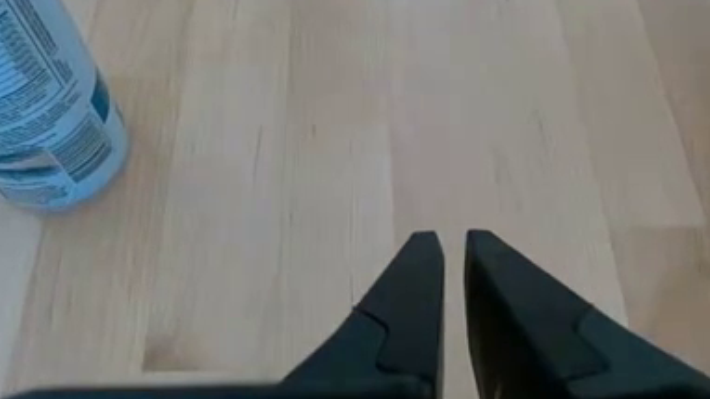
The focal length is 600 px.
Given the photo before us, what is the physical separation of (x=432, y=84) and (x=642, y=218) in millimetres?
113

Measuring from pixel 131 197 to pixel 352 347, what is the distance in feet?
0.692

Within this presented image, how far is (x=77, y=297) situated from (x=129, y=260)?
0.022 metres

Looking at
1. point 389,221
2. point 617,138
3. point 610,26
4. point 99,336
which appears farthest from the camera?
point 610,26

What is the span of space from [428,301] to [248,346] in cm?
16.6

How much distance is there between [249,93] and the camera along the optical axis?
0.280 meters

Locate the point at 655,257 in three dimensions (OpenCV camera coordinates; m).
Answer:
(0.129, 0.025, 0.252)

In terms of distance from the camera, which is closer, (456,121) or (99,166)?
(99,166)

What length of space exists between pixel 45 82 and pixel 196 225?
3.22 inches

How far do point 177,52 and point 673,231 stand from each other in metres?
0.241

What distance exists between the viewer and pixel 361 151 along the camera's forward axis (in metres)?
0.269

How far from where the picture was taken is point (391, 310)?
0.075 m

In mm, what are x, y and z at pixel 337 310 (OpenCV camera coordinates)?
(-6, 43, 238)

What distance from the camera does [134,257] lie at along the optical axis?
0.802 feet

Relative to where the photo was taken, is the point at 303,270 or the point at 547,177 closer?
the point at 303,270

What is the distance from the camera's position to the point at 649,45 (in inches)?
11.95

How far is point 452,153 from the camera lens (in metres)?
0.270

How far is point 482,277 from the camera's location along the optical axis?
90mm

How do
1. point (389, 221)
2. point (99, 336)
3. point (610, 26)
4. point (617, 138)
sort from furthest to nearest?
point (610, 26) → point (617, 138) → point (389, 221) → point (99, 336)

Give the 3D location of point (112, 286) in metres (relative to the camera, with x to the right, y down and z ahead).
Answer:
(-0.092, 0.033, 0.239)

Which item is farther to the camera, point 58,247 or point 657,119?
point 657,119

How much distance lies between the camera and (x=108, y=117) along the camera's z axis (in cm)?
23.8

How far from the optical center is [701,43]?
1.003 ft
